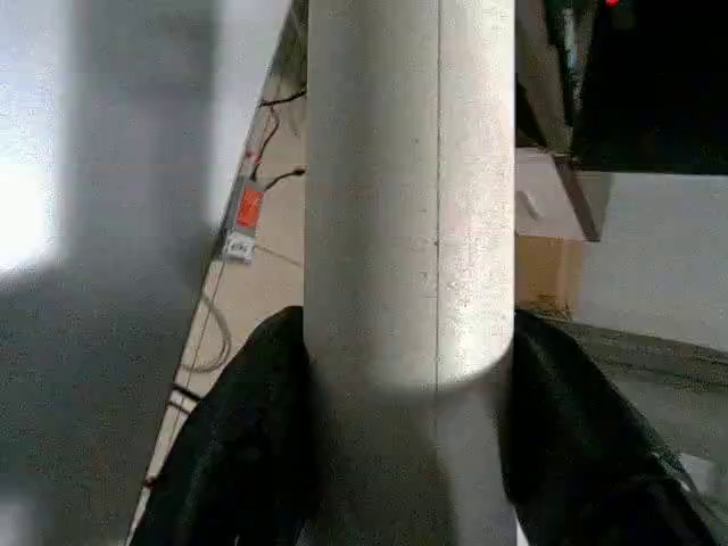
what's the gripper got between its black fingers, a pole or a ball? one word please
pole
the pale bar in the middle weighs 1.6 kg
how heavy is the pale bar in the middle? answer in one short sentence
the pale bar weighs 1.6 kg.
how far away is the spot at pixel 421,495 from the camera in this shot
7.3 cm
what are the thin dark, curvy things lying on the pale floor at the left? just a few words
cables or wires
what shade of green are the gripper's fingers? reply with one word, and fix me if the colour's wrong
black
Say whether the spot at pixel 363,330 is located less than 10 cm from the camera that shot this.
yes
What's the depth to the spot @ 408,195?
7.3 cm
